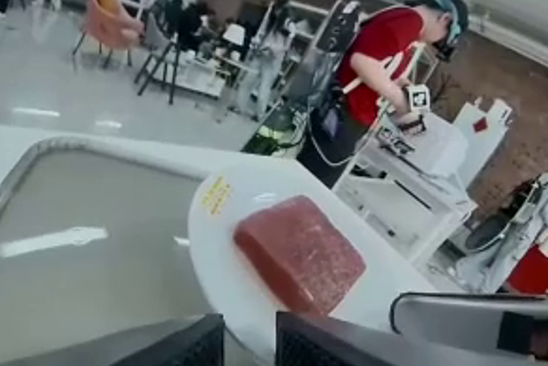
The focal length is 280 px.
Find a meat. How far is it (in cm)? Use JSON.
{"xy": [297, 250], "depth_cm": 12.3}
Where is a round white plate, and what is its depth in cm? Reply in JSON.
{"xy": [239, 190], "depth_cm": 14.9}
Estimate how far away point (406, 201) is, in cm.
146.9
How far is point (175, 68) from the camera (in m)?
2.680
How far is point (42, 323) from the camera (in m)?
0.121
